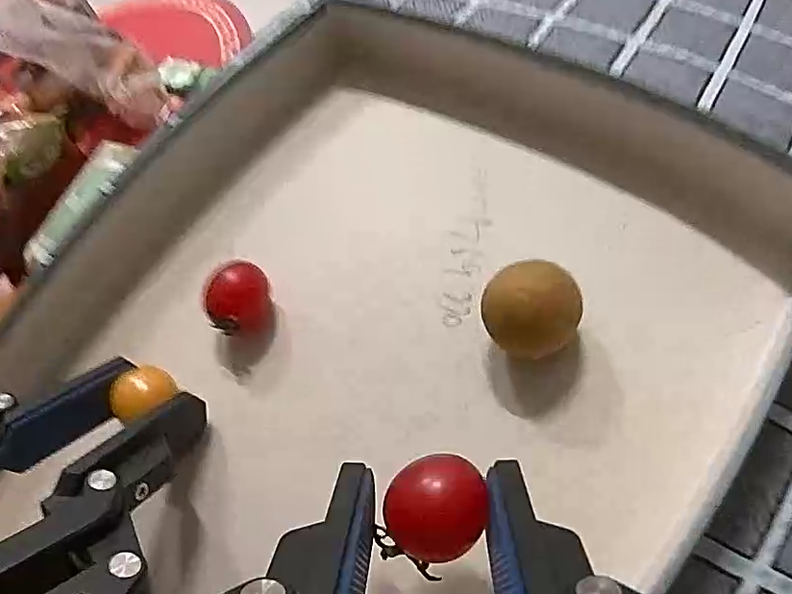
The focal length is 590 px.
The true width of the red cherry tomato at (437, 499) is 0.022 m.
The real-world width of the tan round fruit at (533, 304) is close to 0.026 m.
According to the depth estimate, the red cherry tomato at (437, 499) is 0.109 m from the camera.
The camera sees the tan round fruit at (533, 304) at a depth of 0.145 m.
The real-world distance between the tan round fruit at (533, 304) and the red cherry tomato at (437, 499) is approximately 0.058 m.
